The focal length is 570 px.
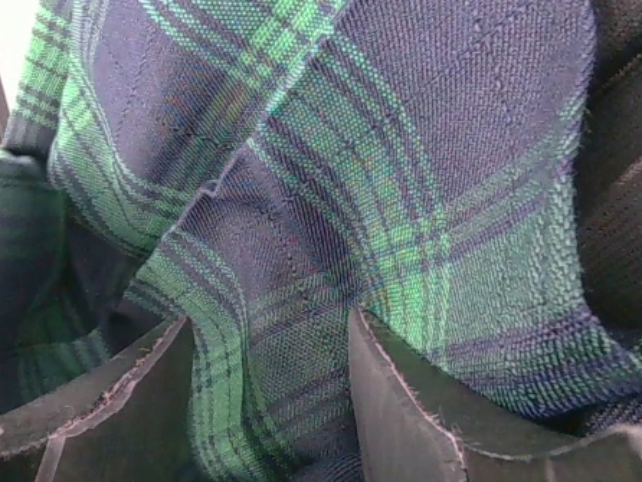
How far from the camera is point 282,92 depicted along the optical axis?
13.8cm

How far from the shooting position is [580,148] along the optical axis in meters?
0.10

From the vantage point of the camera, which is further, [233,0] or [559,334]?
[233,0]

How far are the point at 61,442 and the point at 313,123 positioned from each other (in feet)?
0.30

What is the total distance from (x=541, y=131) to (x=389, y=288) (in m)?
0.05

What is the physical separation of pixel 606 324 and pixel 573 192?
2.3 cm

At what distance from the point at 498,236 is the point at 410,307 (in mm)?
30

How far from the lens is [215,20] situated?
0.14 m

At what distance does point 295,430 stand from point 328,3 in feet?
0.37

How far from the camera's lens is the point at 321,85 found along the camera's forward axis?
0.13 m

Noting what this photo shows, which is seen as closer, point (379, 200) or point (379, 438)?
point (379, 438)

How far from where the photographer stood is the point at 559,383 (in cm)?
9.8

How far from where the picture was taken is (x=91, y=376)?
3.87 inches

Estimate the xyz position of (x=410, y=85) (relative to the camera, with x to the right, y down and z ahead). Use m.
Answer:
(0.018, -0.032, 0.118)

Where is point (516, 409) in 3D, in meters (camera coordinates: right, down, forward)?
(0.036, 0.031, 0.106)

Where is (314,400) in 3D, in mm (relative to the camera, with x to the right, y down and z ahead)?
(-2, 44, 155)

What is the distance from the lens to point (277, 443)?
164 millimetres

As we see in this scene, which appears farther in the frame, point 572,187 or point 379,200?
point 379,200

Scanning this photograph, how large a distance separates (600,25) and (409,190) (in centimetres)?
4.7

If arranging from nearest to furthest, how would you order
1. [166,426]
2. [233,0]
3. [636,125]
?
[636,125], [166,426], [233,0]

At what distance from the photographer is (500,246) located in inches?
4.26

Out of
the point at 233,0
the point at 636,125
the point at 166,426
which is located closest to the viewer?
the point at 636,125

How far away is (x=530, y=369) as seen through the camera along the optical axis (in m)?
0.10
